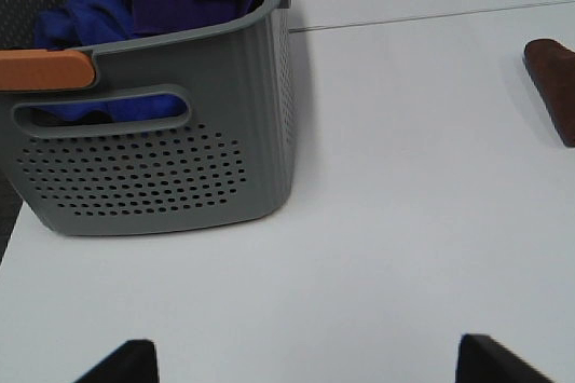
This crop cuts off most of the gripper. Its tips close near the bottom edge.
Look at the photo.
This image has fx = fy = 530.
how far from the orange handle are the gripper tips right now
around 11.8 inches
